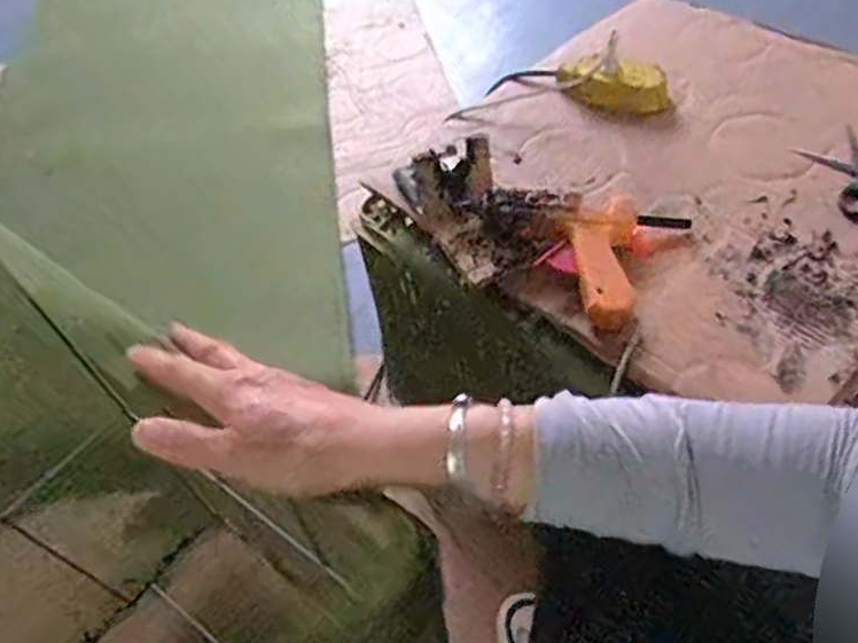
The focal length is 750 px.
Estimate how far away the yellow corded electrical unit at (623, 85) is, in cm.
89.9
